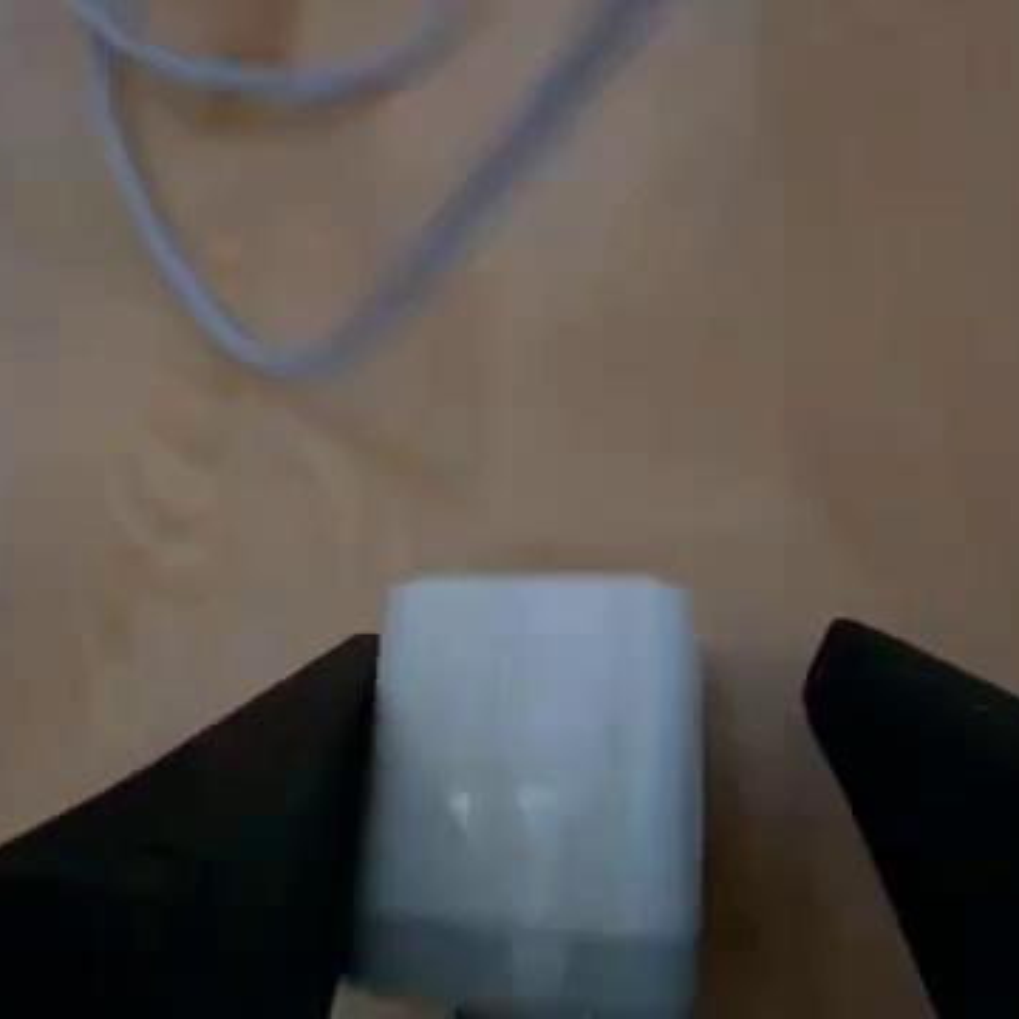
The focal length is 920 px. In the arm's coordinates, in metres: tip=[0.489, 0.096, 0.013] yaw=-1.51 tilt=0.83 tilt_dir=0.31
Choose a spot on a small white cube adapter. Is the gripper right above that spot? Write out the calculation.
Small white cube adapter: at (539, 748)
Going straight down, the gripper lands at: (609, 669)
Offset right in the image ≈ -0.004 m
Offset up in the image ≈ -0.013 m
Image right, in the arm's axes = (cos(yaw), sin(yaw)) = (cos(-1.51), sin(-1.51)) = (0.061, -0.998)
Image up, in the arm's axes = (-sin(yaw), cos(yaw)) = (0.998, 0.061)
Move = offset right × image right + offset up × image up = -0.004 × (0.061, -0.998) + (-0.013) × (0.998, 0.061) = (-0.013, 0.003) m
Goal = tip + move = (0.489, 0.096) + (-0.013, 0.003) = (0.476, 0.099) m
Length of the move = √((-0.013)² + 0.003²) = 0.013 m
Lined up (within 0.02 m)? 0.013 < 0.02, so yes
